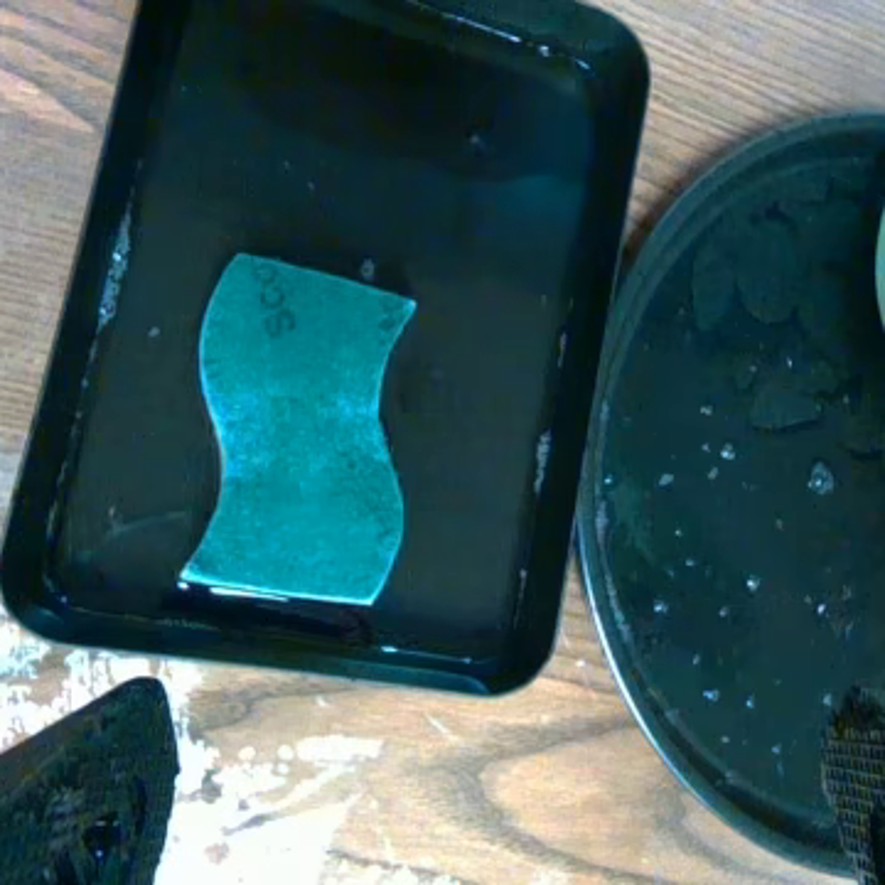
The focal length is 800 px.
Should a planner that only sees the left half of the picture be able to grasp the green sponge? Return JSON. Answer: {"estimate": "yes"}
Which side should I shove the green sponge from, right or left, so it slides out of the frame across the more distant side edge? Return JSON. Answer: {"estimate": "left"}
